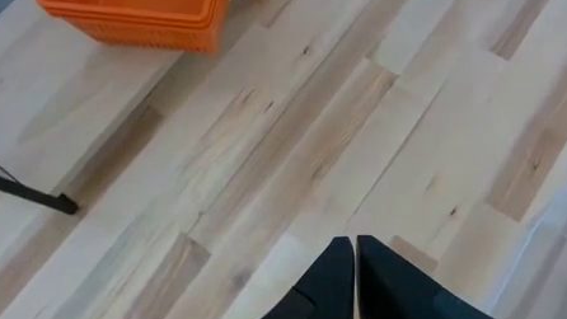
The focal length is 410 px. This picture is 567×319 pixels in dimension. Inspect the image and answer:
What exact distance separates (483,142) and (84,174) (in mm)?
415

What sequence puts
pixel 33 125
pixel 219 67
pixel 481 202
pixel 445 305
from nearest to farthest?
pixel 445 305 < pixel 481 202 < pixel 33 125 < pixel 219 67

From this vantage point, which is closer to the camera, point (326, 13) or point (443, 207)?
point (443, 207)

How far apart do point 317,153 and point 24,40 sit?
1.090ft

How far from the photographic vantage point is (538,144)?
39.6 cm

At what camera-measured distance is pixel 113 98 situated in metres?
0.421

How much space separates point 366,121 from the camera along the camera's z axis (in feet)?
1.407

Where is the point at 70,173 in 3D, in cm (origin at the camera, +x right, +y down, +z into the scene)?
(-20.0, 1.4, 40.2)

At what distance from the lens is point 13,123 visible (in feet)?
1.395

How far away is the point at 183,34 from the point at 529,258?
38.6 cm

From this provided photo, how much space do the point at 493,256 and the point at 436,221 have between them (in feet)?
0.197

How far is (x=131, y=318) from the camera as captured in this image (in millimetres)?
388

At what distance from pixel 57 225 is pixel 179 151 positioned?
14.3cm

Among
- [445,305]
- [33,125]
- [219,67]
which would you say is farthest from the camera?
[219,67]

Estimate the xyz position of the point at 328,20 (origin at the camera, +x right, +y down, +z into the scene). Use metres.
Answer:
(0.053, -0.159, 0.479)

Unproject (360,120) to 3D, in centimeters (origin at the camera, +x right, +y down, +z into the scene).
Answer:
(8.1, -4.1, 43.0)

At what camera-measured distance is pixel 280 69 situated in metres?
0.464

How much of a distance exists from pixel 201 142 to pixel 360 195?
17.5 centimetres

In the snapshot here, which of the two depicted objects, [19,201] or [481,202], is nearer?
[481,202]

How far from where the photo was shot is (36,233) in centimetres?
43.1

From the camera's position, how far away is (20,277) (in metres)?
0.416

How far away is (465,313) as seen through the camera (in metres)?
0.061

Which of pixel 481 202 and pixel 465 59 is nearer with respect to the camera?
pixel 481 202
